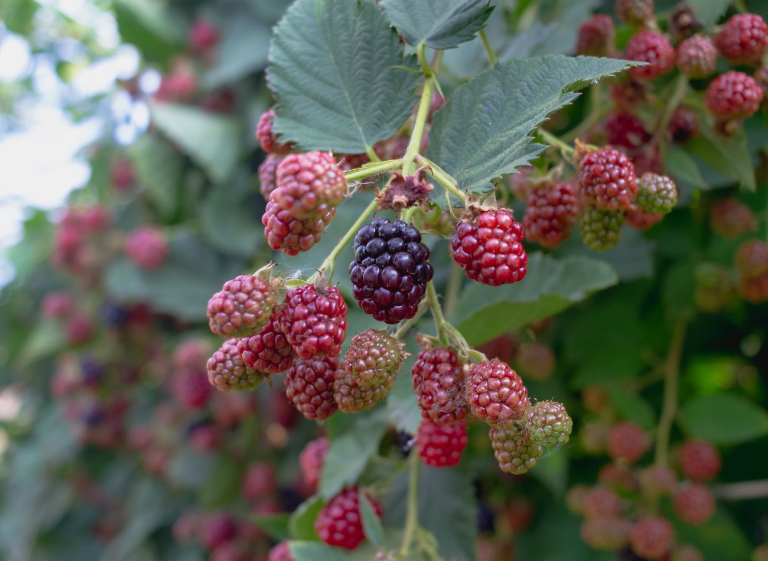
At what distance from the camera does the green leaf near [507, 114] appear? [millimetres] 225 mm
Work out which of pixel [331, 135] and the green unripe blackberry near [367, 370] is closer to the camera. The green unripe blackberry near [367, 370]
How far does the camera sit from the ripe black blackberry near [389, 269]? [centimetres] 21 cm
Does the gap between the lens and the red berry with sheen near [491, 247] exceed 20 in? No
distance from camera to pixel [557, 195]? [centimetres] 25 cm
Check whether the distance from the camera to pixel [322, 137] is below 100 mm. No
